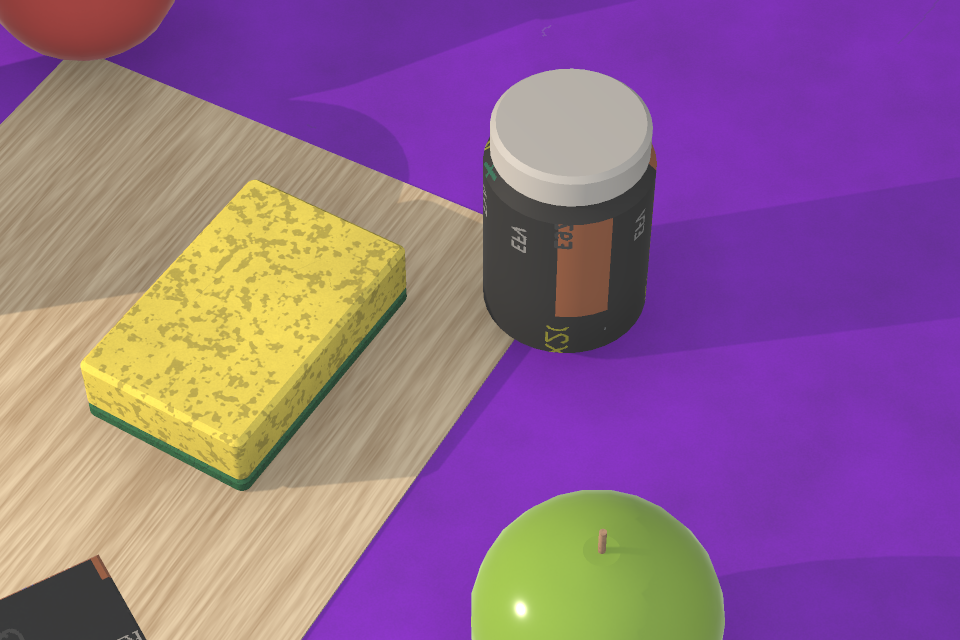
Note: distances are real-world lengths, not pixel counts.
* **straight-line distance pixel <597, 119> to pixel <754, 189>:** 133 mm.
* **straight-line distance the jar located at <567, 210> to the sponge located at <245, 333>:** 128 mm.
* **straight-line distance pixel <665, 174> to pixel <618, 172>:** 135 mm.
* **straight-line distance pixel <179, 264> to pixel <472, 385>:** 118 mm.
